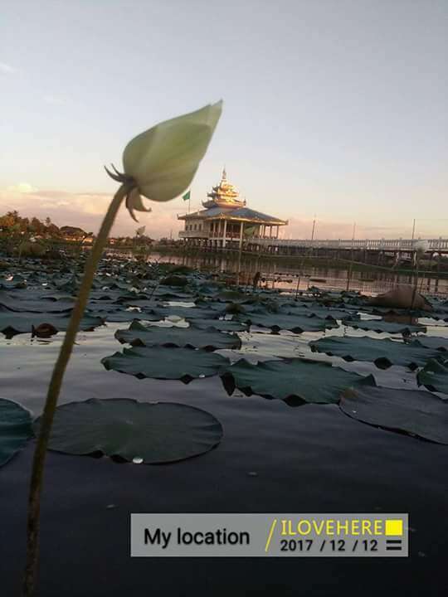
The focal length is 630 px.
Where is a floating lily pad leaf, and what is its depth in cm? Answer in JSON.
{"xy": [134, 430], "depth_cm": 130.2}
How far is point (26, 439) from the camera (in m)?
1.28
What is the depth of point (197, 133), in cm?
116.1
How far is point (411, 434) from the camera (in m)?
1.33
